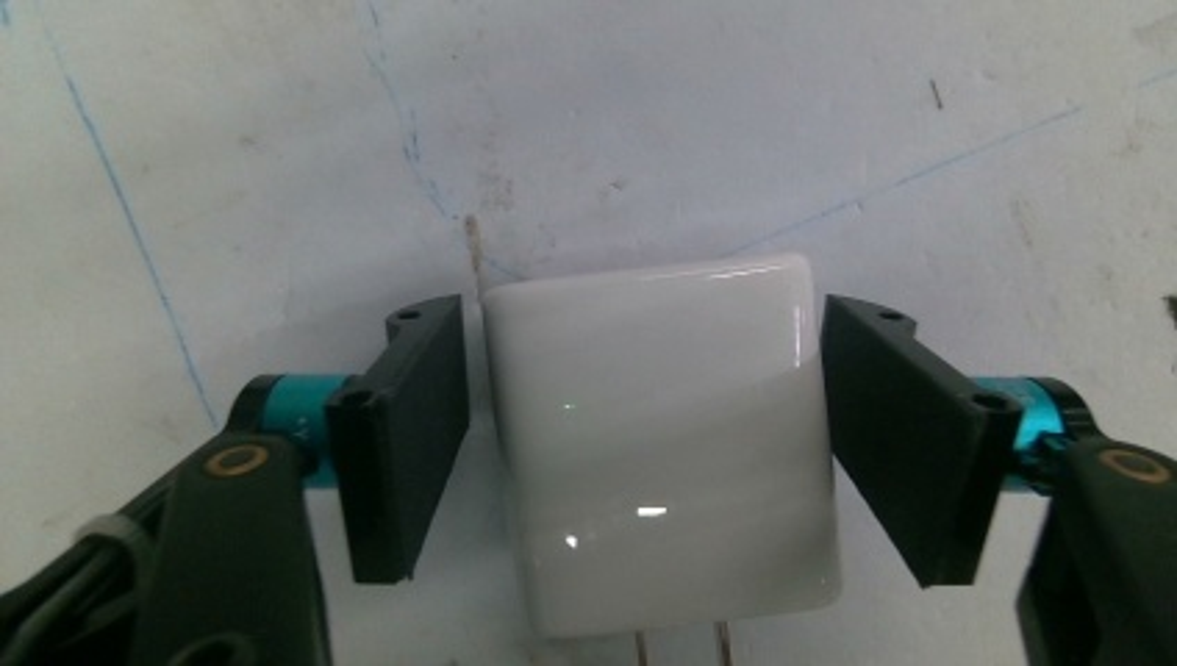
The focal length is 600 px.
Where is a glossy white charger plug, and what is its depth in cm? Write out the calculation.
Position in the image: (659, 395)
Edges: (645, 269), (683, 622)
Apparent size = √((683 - 645)² + (622 - 269)²) = 355 px
Actual size ≈ 4.7 cm
Distance = focal length × actual size / apparent size = 600 × 4.7 / 355 = 7.9 cm
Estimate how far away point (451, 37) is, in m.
0.108
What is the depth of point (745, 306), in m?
0.078
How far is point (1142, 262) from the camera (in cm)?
10.7
